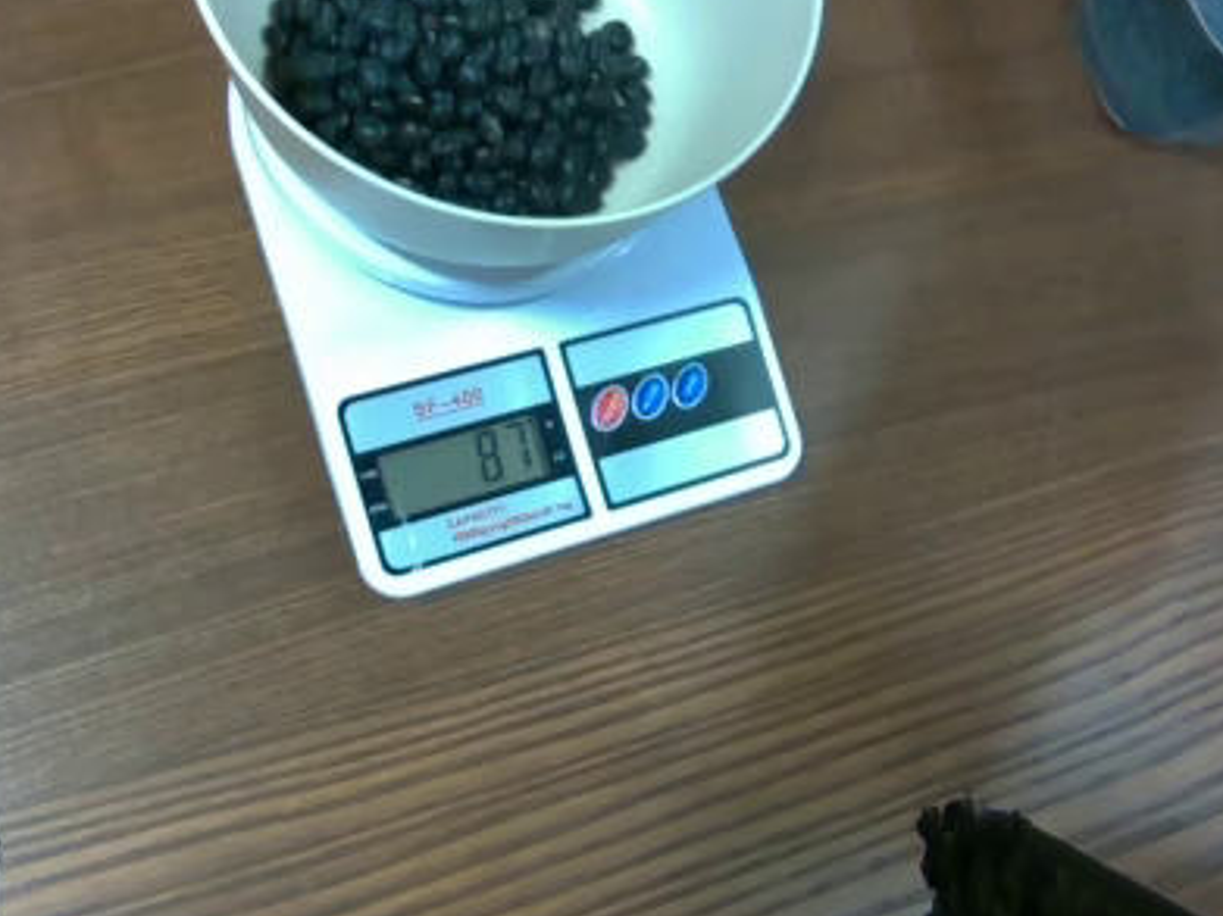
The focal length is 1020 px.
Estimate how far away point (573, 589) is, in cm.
33.0
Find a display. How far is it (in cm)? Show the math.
Pixel: (464, 467)
Opposite edges: (384, 487), (541, 445)
Apparent size = sqrt((541 - 384)**2 + (487 - 445)**2) = 163 px
Real size ~ 5.1 cm
Distance from the camera = focal length * real size / apparent size = 1020 * 5.1 / 163 = 31.9 cm
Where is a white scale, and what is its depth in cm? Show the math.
Pixel: (555, 404)
Opposite edges: (295, 352), (726, 221)
Apparent size = sqrt((726 - 295)**2 + (352 - 221)**2) = 450 px
Real size ~ 15.0 cm
Distance from the camera = focal length * real size / apparent size = 1020 * 15.0 / 450 = 34.0 cm
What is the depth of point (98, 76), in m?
0.34
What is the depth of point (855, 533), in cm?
35.2
